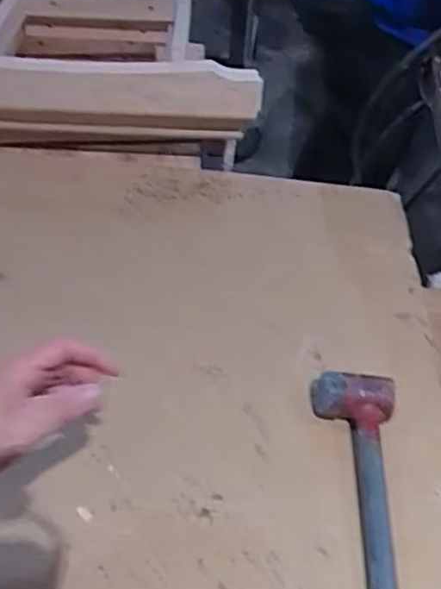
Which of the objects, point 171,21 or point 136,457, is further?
point 171,21

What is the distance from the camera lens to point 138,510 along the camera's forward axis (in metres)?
0.602

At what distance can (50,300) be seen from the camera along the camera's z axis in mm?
776

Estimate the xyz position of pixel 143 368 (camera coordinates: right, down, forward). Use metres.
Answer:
(-0.079, 0.076, 0.704)

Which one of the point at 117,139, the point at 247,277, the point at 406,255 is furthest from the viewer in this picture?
the point at 117,139

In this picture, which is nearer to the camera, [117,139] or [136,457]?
[136,457]

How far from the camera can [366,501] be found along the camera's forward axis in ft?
1.943

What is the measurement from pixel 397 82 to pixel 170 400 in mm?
841

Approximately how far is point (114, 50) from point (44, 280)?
1.773ft

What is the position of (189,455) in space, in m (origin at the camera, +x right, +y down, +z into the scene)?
(-0.028, 0.149, 0.639)

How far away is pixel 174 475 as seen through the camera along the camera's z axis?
0.625 meters

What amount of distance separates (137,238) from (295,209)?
8.35 inches

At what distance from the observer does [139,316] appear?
29.78 inches

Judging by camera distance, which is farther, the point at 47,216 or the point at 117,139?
the point at 117,139

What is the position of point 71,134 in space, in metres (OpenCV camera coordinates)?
(-0.211, -0.227, 0.968)

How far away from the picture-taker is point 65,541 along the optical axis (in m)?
0.581

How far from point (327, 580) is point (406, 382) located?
0.745 feet

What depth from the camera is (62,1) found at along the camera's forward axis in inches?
42.20

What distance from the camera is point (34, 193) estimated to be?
924 mm

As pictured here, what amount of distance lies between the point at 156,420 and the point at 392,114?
2.938 feet

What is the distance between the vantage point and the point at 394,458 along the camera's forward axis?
648 millimetres

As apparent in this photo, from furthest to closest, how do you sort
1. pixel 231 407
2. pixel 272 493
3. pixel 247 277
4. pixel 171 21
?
pixel 171 21 > pixel 247 277 > pixel 231 407 > pixel 272 493

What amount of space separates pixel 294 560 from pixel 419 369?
25.3cm
